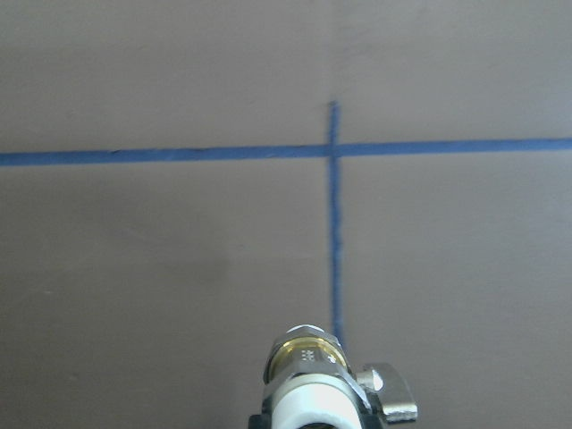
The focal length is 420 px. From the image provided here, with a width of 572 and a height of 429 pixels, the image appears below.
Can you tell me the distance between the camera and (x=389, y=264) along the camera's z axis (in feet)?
0.999

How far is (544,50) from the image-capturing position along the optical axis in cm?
31.7

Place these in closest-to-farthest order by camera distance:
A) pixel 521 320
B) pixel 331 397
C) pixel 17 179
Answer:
1. pixel 331 397
2. pixel 17 179
3. pixel 521 320

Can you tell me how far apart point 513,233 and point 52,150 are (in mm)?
339

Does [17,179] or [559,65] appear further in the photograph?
[559,65]

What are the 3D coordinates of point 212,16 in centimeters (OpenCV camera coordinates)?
(-5.3, -14.3, 29.6)

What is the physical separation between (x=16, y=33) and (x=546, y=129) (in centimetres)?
39.1

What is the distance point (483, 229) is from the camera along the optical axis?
31.1 centimetres

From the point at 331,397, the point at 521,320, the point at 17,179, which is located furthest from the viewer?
the point at 521,320

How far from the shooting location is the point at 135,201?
0.953ft

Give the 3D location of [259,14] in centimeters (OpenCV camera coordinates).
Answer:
(-1.9, -14.5, 29.9)

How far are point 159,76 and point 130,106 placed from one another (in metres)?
0.029

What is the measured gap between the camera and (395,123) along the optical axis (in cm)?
30.6

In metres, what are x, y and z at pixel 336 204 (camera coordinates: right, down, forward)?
(0.036, -0.009, 0.302)

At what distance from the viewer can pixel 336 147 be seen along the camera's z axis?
11.91 inches

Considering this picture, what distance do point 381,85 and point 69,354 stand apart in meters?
0.291

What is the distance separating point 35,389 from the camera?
28.2 cm

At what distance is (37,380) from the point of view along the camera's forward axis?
283 mm

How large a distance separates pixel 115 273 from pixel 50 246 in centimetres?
4.8

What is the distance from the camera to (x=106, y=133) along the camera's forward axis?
0.951 feet

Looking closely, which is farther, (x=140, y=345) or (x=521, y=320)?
(x=521, y=320)

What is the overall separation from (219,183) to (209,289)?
0.075 metres

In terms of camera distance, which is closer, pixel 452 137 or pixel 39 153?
pixel 39 153
